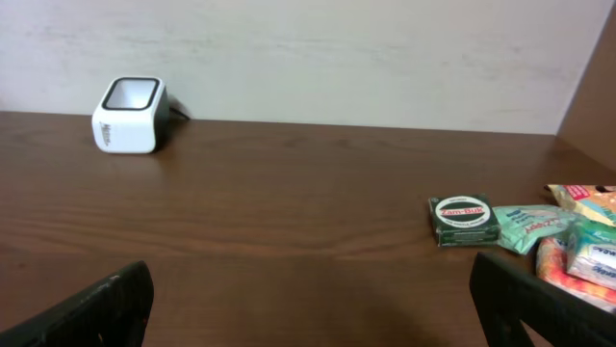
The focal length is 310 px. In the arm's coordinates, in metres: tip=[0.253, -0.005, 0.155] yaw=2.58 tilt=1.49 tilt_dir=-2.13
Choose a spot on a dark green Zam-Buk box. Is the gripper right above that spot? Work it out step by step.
Dark green Zam-Buk box: at (467, 226)
Where the gripper would land: below the image
Gap right in the image ~ 0.181 m
Gap up in the image ~ 0.202 m
Image right, in the arm's axes = (cos(yaw), sin(yaw)) = (cos(2.58), sin(2.58)) = (-0.846, 0.533)
Image up, in the arm's axes = (-sin(yaw), cos(yaw)) = (-0.533, -0.846)
Move = gap right * image right + gap up * image up = 0.181 * (-0.846, 0.533) + 0.202 * (-0.533, -0.846) = (-0.261, -0.074) m
Target = tip + move = (0.253, -0.005) + (-0.261, -0.074) = (-0.008, -0.079) m
Length of the move = sqrt((-0.261)**2 + (-0.074)**2) = 0.271 m
Lined up (within 0.02 m)? 0.271 >= 0.02, so no
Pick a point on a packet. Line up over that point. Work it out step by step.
Packet: at (533, 222)
Where the gripper would land: below the image
Gap right in the image ~ 0.260 m
Gap up in the image ~ 0.212 m
Image right, in the arm's axes = (cos(yaw), sin(yaw)) = (cos(2.58), sin(2.58)) = (-0.846, 0.533)
Image up, in the arm's axes = (-sin(yaw), cos(yaw)) = (-0.533, -0.846)
Move = gap right * image right + gap up * image up = 0.260 * (-0.846, 0.533) + 0.212 * (-0.533, -0.846) = (-0.333, -0.041) m
Target = tip + move = (0.253, -0.005) + (-0.333, -0.041) = (-0.080, -0.046) m
Length of the move = sqrt((-0.333)**2 + (-0.041)**2) = 0.336 m
Lined up already (within 0.02 m)? 0.336 >= 0.02, so no
